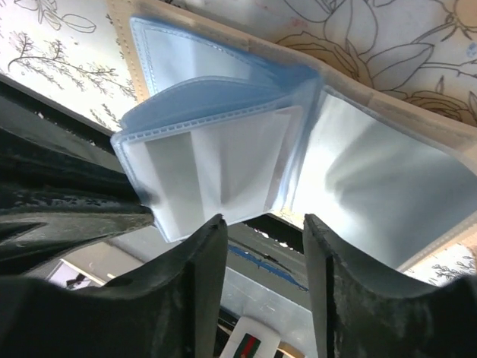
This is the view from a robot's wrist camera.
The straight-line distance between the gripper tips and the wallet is 5.2 cm.
